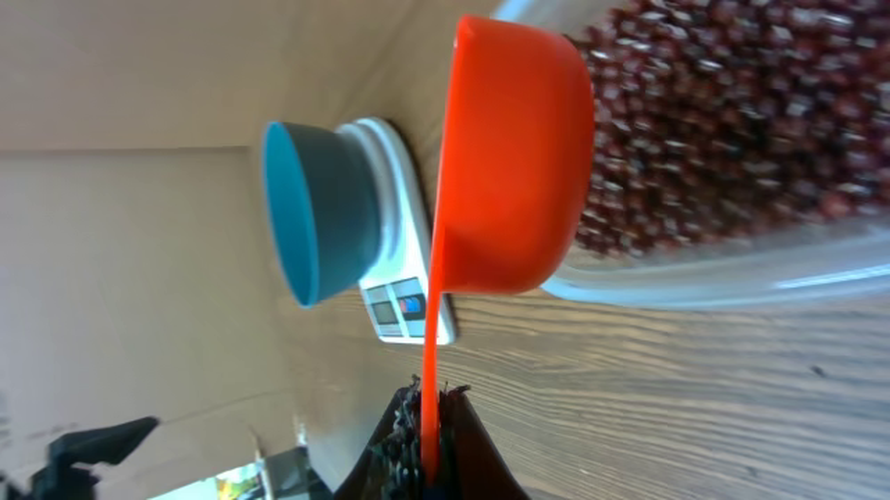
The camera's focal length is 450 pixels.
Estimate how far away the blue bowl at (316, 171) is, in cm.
36.8
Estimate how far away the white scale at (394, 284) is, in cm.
42.4
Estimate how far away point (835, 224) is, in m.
0.127
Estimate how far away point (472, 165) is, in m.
0.090
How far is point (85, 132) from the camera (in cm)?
84.3
